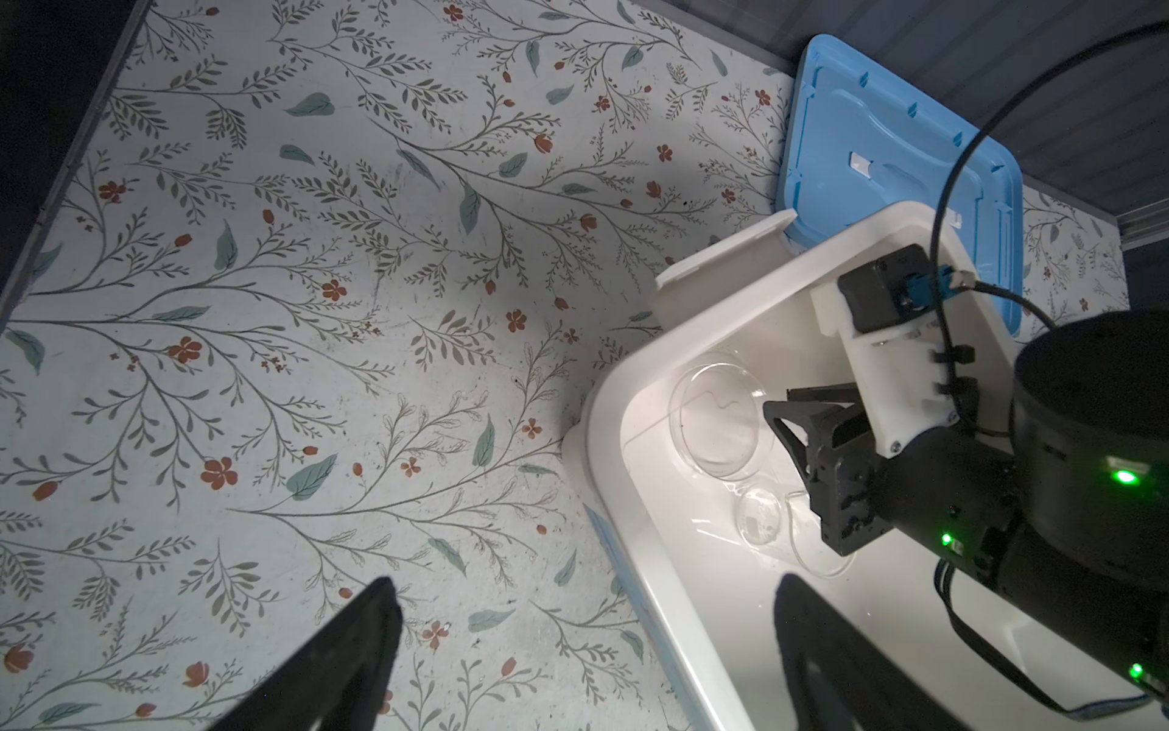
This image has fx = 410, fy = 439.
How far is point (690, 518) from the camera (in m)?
0.335
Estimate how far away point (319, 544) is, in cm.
26.2
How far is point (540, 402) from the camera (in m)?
0.317
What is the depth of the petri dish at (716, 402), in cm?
34.0
